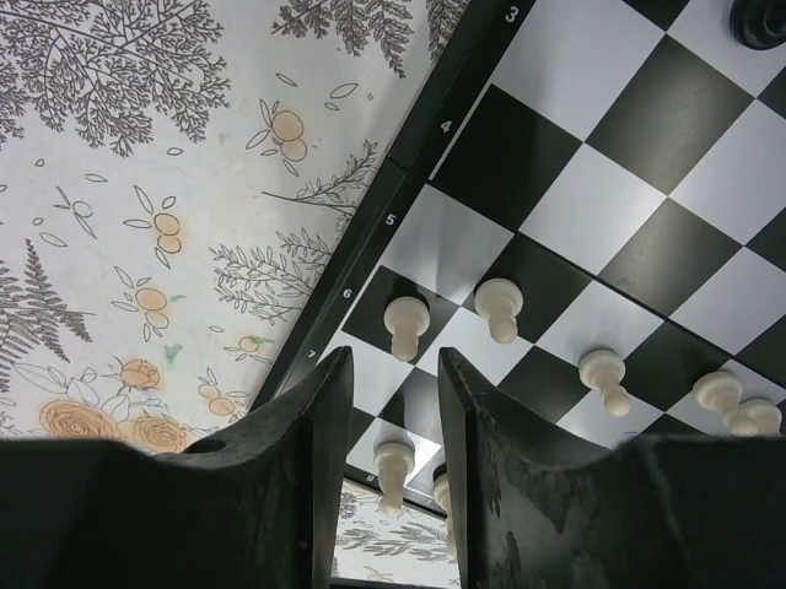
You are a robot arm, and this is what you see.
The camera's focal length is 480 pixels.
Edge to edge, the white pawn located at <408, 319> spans 1.4cm.
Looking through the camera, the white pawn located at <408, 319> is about 16.5cm away.
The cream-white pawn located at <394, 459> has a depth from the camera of 20.2cm.
